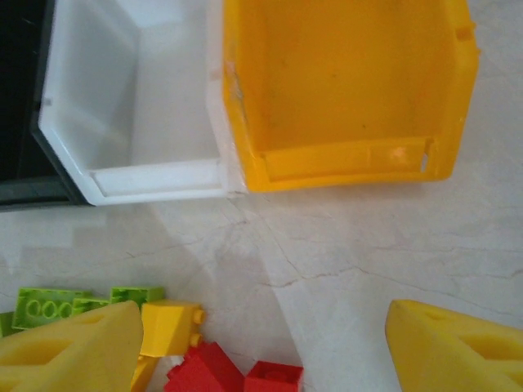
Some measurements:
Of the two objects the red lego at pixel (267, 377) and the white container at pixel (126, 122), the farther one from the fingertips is the white container.
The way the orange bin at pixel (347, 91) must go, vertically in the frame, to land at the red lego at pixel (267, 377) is down.
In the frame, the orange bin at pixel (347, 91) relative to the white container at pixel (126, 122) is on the right.
